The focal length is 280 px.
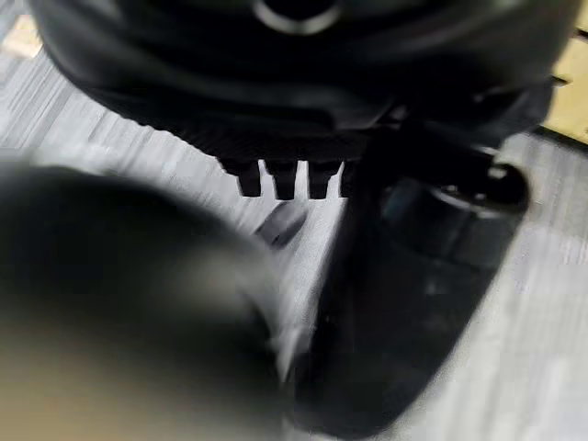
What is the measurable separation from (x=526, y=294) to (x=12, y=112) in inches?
53.03

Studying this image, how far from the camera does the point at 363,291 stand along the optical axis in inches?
2.31

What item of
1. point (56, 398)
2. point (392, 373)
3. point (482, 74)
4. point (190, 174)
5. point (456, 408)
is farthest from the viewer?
point (190, 174)

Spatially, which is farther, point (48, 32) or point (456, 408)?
point (456, 408)

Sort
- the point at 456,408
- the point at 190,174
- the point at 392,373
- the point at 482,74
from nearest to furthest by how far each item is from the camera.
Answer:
the point at 482,74, the point at 392,373, the point at 456,408, the point at 190,174

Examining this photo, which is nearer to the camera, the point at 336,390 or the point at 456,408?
the point at 336,390

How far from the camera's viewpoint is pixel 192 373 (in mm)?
136

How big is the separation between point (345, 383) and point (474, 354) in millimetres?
642

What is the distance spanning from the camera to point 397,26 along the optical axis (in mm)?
39

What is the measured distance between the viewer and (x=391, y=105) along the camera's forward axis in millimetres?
50

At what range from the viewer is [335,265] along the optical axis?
6.7 cm

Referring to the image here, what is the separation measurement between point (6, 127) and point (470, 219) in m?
1.10

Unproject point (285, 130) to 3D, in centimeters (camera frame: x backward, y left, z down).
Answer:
(-6.0, 0.5, -2.2)

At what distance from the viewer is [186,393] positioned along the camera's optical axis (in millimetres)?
127

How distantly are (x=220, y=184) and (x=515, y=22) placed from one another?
2.183 ft

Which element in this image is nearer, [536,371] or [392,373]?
[392,373]

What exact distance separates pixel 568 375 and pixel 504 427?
0.17 meters

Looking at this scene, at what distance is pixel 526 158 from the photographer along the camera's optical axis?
65.2 cm

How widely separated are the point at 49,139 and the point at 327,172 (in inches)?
35.84

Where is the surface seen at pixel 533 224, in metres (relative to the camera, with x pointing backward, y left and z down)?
(-0.622, -0.504, -0.013)

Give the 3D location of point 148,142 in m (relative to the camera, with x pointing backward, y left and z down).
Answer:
(-0.689, 0.392, -0.216)

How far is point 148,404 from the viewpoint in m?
0.11

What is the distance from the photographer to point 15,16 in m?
0.77
